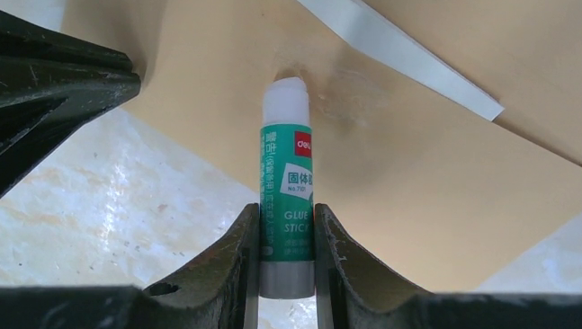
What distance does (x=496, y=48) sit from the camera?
0.13 metres

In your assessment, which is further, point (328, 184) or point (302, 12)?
point (328, 184)

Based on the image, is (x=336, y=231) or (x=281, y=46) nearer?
(x=336, y=231)

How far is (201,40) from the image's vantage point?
0.16 metres

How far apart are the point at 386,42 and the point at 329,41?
0.068 feet

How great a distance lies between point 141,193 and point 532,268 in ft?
0.64

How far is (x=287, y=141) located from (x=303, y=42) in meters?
0.04

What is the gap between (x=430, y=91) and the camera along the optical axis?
0.14 meters

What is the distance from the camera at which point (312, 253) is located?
133mm

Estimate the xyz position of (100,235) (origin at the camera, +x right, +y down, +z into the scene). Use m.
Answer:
(-0.113, 0.042, 0.232)

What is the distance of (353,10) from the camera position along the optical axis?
13.6 centimetres

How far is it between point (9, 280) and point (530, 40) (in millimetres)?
344

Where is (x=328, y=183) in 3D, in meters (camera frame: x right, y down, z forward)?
(0.017, 0.009, 0.175)

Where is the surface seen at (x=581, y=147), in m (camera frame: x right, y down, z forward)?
(0.109, -0.006, 0.142)

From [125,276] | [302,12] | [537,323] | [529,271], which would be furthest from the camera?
[125,276]

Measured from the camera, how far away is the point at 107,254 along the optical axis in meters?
0.24

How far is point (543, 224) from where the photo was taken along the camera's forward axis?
16.0 cm

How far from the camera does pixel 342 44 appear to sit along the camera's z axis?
0.469 ft

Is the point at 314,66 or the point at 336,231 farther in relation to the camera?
the point at 314,66

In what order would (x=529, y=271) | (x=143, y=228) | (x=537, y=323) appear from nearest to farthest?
(x=537, y=323) < (x=529, y=271) < (x=143, y=228)

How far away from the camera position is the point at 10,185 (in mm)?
142

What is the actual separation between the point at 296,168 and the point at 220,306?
72 millimetres
